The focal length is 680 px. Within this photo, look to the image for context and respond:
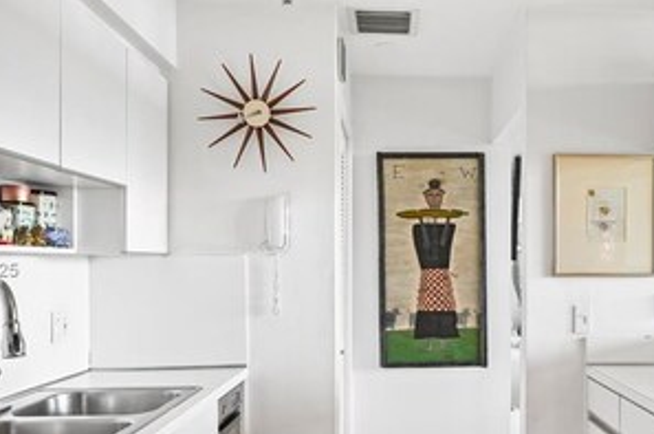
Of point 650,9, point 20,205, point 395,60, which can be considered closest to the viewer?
point 20,205

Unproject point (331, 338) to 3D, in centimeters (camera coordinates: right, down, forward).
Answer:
(3, 53, 298)

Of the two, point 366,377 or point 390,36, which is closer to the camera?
point 390,36

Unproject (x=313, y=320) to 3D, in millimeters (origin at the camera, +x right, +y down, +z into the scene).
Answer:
(-45, 456, 2998)

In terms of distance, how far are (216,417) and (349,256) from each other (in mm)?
1525

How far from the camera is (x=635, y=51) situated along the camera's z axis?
2898 mm

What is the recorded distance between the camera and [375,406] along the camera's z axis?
157 inches

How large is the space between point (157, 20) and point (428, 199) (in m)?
1.83

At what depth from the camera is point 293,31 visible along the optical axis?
307 cm

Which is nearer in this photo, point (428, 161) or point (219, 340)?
point (219, 340)

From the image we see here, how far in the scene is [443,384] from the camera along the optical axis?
3.95m

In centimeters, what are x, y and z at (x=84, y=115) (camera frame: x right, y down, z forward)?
(-71, -30, 224)

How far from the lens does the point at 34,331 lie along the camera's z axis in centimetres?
255

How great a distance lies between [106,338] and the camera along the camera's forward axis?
2.98m

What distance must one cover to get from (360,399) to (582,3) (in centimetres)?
247

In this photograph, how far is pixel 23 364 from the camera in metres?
2.43

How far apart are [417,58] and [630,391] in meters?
2.15

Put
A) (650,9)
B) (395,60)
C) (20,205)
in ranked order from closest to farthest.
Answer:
(20,205)
(650,9)
(395,60)

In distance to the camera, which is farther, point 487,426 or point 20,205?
point 487,426

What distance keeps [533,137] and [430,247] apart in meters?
1.24

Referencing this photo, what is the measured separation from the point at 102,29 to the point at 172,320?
46.8 inches

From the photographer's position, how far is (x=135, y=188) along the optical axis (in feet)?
8.76

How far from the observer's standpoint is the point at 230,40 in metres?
3.11
